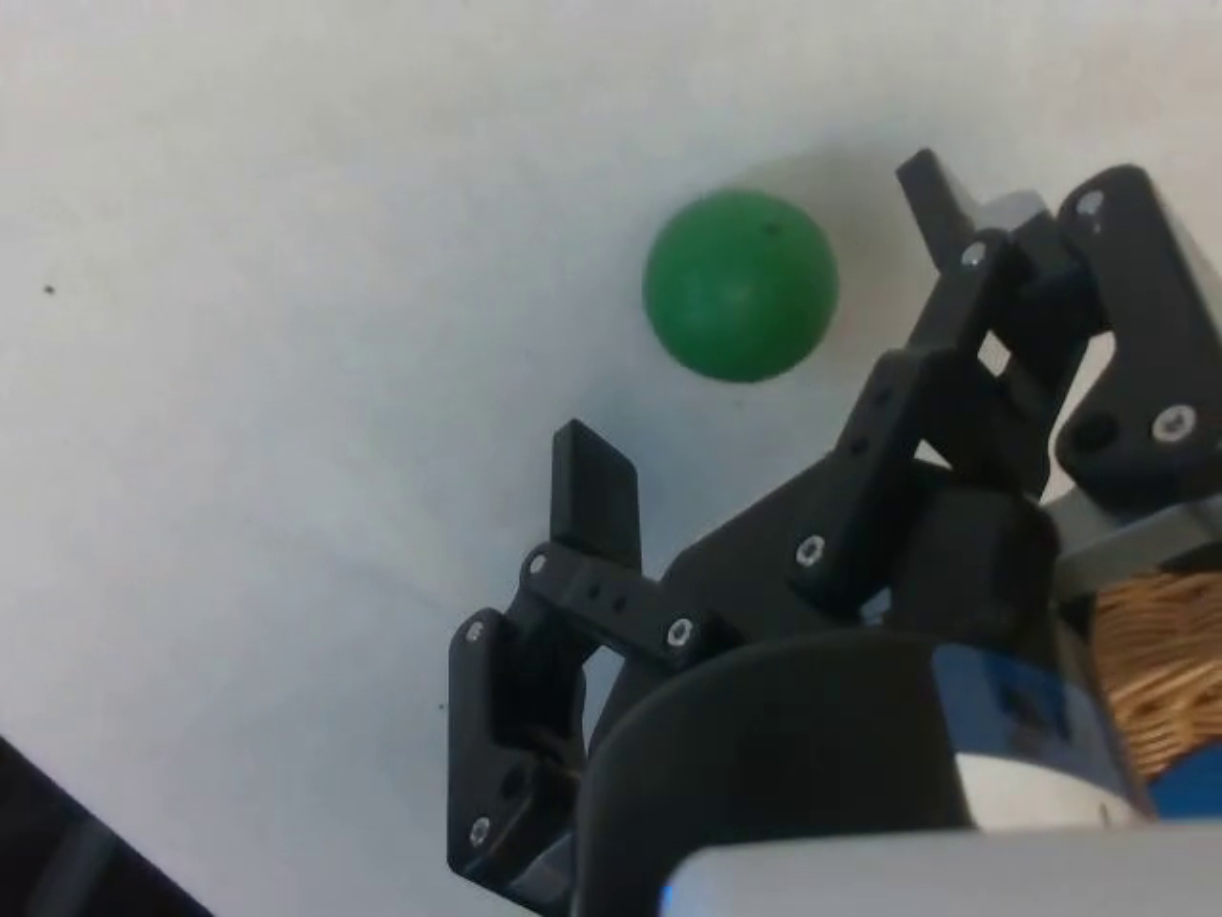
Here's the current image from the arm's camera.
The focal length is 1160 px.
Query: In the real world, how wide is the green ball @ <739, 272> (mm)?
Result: That'd be about 42 mm.
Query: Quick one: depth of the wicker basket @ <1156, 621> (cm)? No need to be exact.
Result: About 30 cm.
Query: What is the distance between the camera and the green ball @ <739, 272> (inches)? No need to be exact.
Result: That's 10 in.
